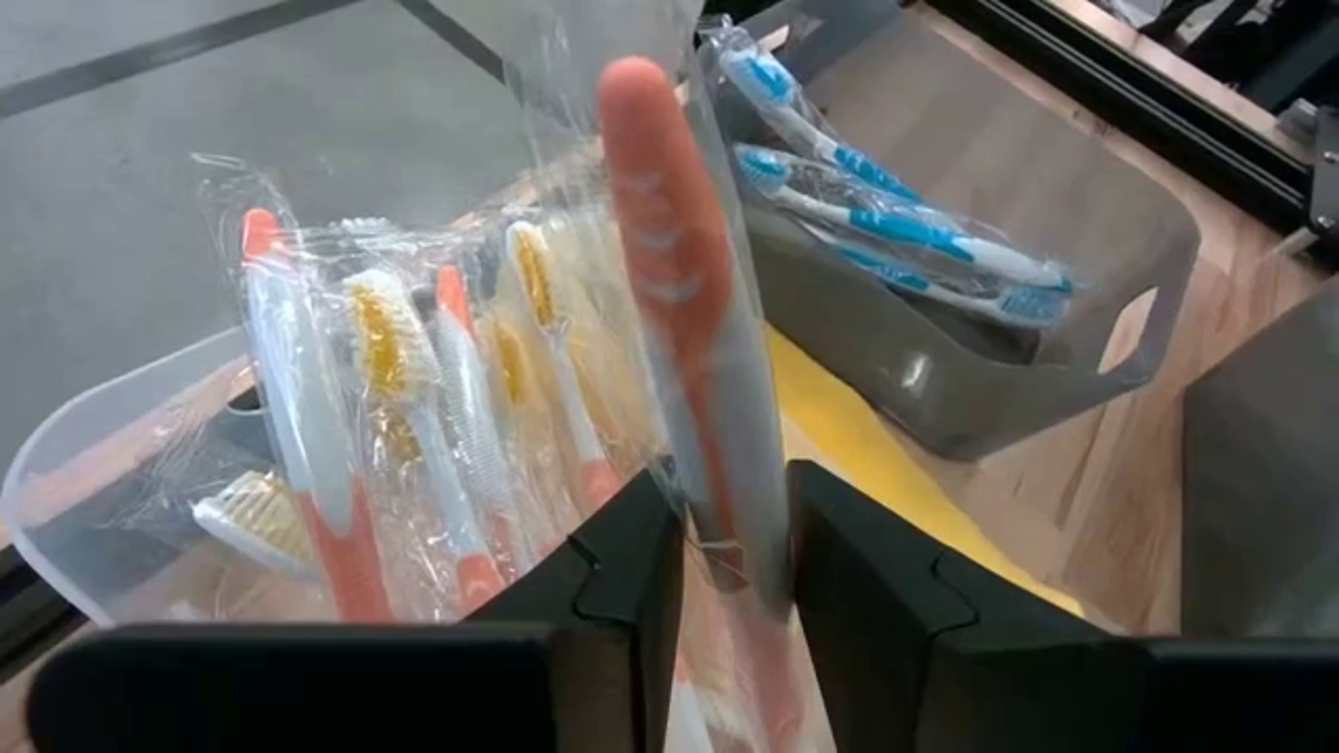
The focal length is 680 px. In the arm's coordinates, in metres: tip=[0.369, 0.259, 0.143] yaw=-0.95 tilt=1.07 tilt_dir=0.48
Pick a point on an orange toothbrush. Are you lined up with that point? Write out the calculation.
Orange toothbrush: pixel (681, 249)
Going straight down, the gripper lands at: (736, 500)
Error right in the image ≈ -0.020 m
Error up in the image ≈ 0.008 m
Image right, in the arm's axes = (cos(yaw), sin(yaw)) = (cos(-0.95), sin(-0.95)) = (0.582, -0.813)
Image up, in the arm's axes = (-sin(yaw), cos(yaw)) = (0.813, 0.582)
Move = error right × image right + error up × image up = -0.020 × (0.582, -0.813) + 0.008 × (0.813, 0.582) = (-0.005, 0.021) m
Target = tip + move = (0.369, 0.259) + (-0.005, 0.021) = (0.364, 0.280) m
Length of the move = √((-0.005)² + 0.021²) = 0.022 m
Lined up (within 0.02 m)? 0.022 ≥ 0.02, so no
